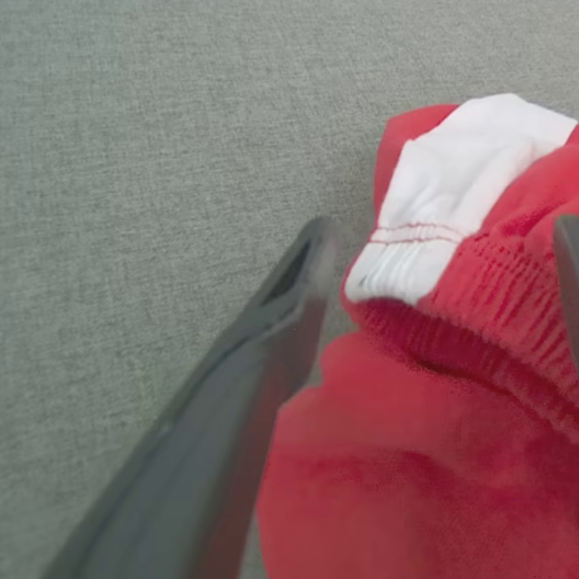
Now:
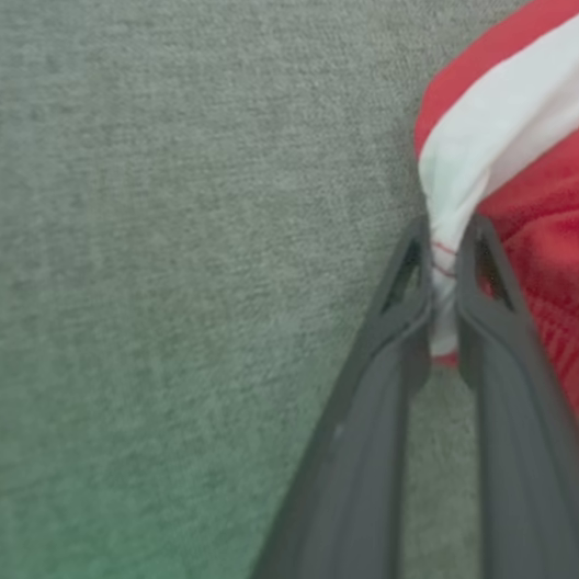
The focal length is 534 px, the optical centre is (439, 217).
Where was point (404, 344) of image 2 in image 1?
on the gripper
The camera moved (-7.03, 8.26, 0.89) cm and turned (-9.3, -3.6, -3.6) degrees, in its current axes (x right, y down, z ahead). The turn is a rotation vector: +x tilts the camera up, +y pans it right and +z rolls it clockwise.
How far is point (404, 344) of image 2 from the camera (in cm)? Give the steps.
Match in image 1: it moves with the camera, so can't triangulate
Depth by eye ≈ 7.7 cm
